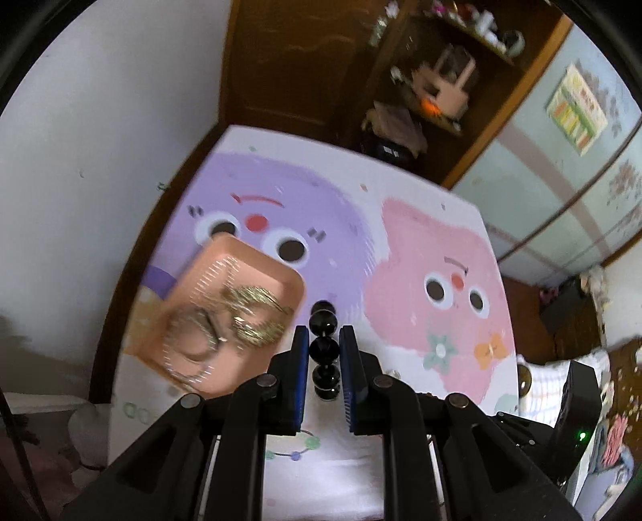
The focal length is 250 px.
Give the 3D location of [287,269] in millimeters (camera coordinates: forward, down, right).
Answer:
(283, -3, -37)

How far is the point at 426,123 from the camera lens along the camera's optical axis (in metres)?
1.084

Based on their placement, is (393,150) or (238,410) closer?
(238,410)

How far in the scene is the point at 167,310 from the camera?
0.223 meters

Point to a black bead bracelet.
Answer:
[324, 349]

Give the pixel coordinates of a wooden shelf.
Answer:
(489,85)

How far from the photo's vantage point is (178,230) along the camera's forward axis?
308mm

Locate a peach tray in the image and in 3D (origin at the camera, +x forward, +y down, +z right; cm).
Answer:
[240, 260], at (30.9, -1.5, -10.2)

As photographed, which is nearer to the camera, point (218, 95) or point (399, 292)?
point (399, 292)

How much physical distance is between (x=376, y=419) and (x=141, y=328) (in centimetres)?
28.9

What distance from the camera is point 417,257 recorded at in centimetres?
40.7

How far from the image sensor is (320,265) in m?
0.345

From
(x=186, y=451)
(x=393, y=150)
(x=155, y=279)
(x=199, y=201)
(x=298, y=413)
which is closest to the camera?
(x=186, y=451)

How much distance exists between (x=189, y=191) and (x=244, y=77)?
51.25 inches

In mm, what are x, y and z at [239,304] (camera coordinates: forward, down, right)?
(285, 39, -97)

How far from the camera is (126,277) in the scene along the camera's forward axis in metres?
0.798

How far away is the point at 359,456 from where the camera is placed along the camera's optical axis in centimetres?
23.6

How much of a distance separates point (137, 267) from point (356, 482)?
1.066 meters

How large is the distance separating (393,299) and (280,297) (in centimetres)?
16.4

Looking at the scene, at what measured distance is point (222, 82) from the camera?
109.5 centimetres
